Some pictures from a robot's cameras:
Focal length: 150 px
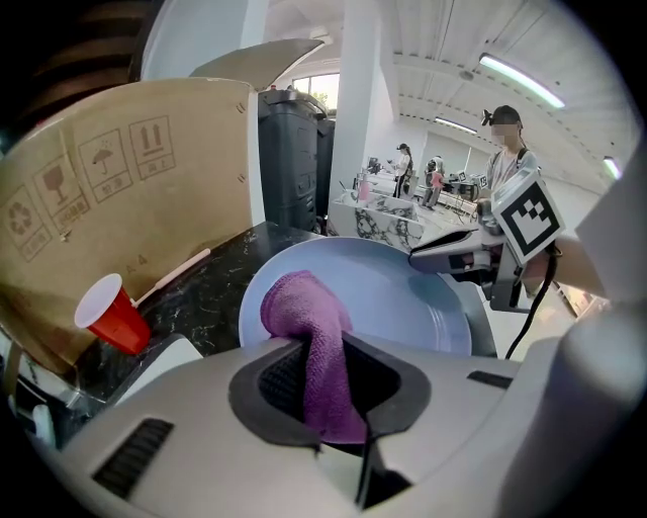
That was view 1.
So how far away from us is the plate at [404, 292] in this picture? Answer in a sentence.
The plate at [404, 292] has a depth from the camera of 8.0 inches.
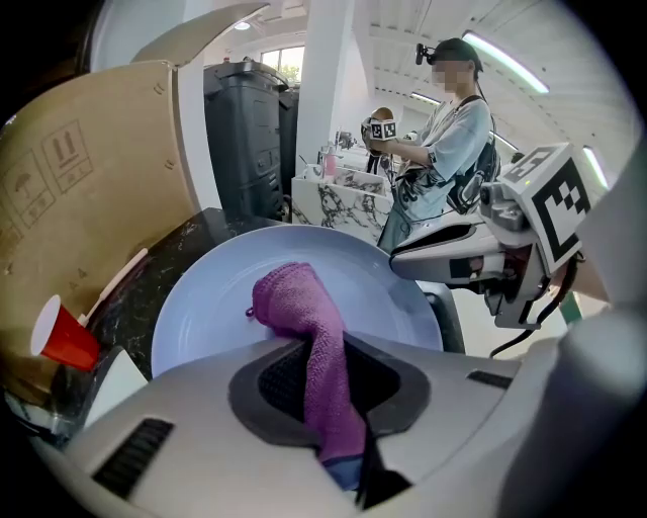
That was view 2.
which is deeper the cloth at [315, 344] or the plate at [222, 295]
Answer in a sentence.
Of the cloth at [315, 344] and the plate at [222, 295], the camera is farther from the plate.
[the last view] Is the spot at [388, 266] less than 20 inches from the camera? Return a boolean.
True
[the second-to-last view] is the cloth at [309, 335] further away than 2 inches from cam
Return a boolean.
True
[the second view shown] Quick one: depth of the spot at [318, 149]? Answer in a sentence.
Looking through the camera, the spot at [318, 149] is about 36.8 inches away.
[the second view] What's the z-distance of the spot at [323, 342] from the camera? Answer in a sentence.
The distance between the lens and the spot at [323, 342] is 3.3 inches.
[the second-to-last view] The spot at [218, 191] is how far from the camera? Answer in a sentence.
The camera sees the spot at [218, 191] at a depth of 8.6 inches.
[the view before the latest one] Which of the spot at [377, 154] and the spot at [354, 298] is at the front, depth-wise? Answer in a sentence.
Of the spot at [354, 298] and the spot at [377, 154], the one nearer the lens is the spot at [354, 298].
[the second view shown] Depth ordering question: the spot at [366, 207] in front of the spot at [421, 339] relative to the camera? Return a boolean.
False
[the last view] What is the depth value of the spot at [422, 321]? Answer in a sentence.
Judging by eye, the spot at [422, 321] is 5.3 inches from the camera.
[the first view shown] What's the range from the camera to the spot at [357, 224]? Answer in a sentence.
The spot at [357, 224] is at a depth of 28.5 inches.
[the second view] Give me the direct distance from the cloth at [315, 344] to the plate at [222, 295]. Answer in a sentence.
The direct distance between the cloth at [315, 344] and the plate at [222, 295] works out to 4.9 inches.
